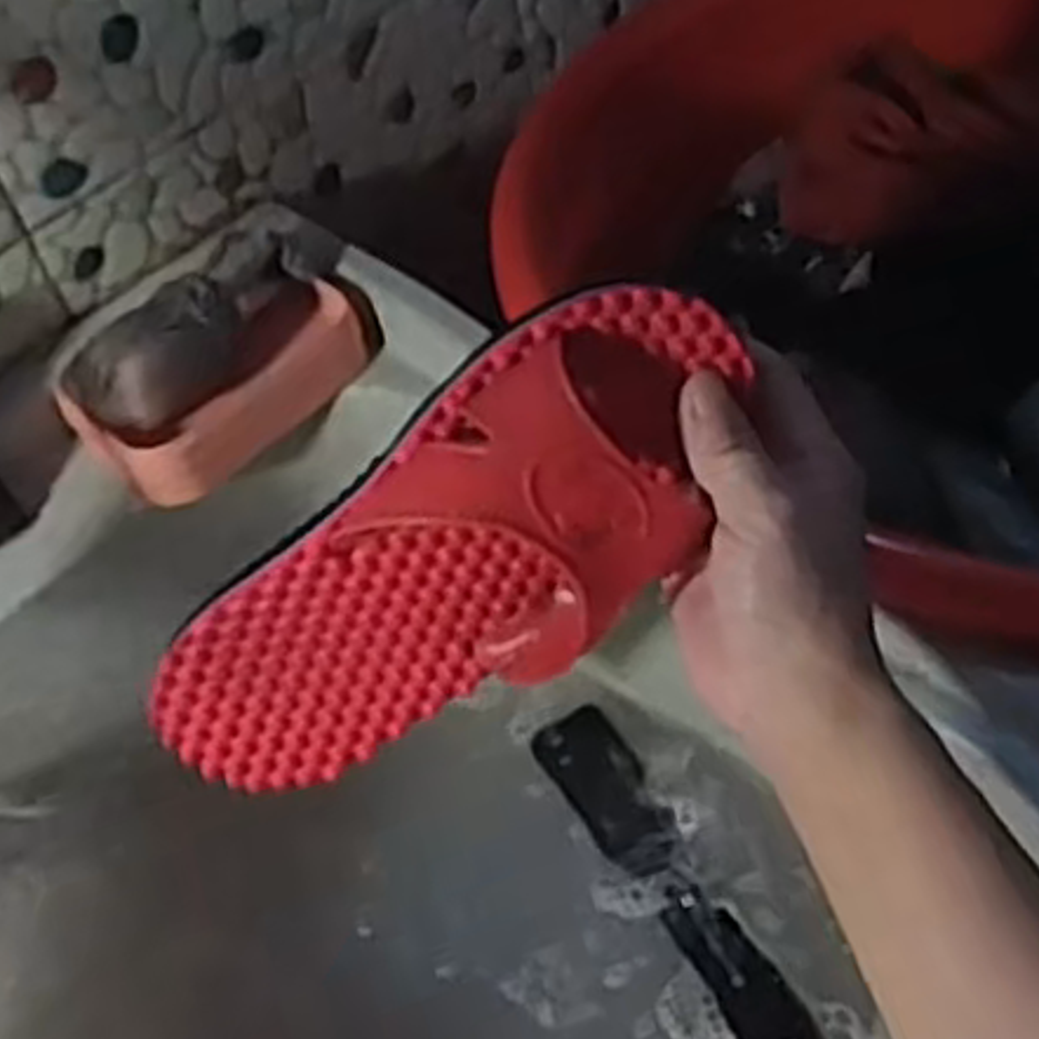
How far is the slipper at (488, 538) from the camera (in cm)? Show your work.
Opposite edges: (230, 787), (729, 319)
True span parallel to the image plane ≈ 23.7 cm
Apparent span = √((729 - 230)² + (787 - 319)²) = 684 px
Focal length ≈ 1480 px
Depth = focal length × true span / apparent span = 1480 × 23.7 / 684 = 51.3 cm
